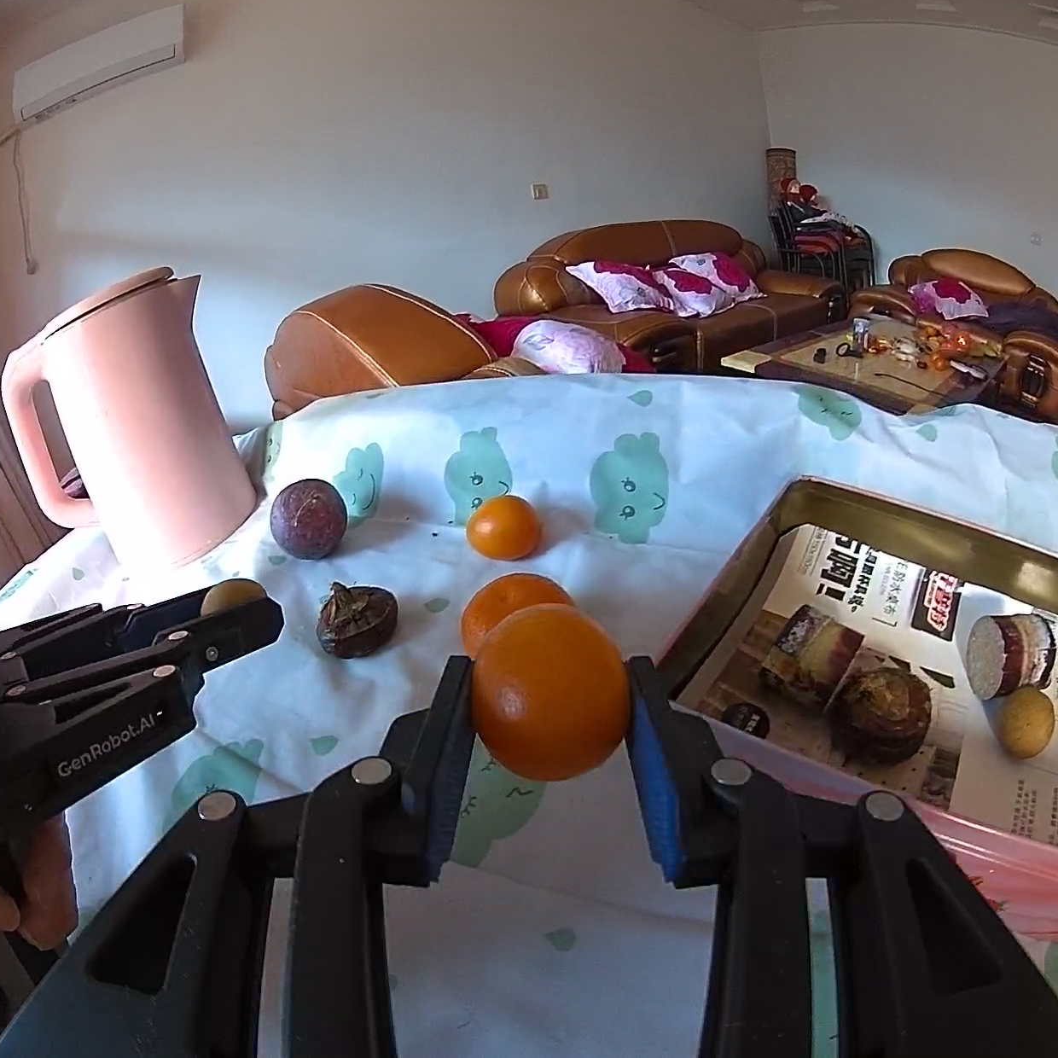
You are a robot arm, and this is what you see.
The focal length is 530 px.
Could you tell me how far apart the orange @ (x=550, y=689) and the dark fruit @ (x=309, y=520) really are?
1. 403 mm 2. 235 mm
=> 2
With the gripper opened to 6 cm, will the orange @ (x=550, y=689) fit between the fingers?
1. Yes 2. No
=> 1
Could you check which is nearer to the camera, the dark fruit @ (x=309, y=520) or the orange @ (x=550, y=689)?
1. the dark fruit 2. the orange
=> 2
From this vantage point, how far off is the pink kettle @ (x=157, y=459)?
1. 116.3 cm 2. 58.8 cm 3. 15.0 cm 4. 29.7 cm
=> 4
